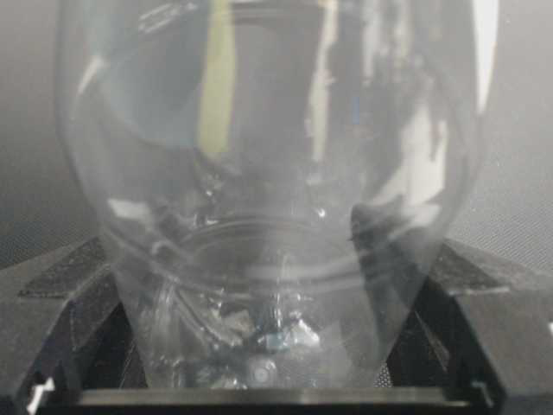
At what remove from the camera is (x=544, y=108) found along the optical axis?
0.943 feet

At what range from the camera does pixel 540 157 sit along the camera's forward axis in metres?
0.270

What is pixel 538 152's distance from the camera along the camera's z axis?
271 millimetres

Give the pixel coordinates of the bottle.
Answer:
(269, 190)
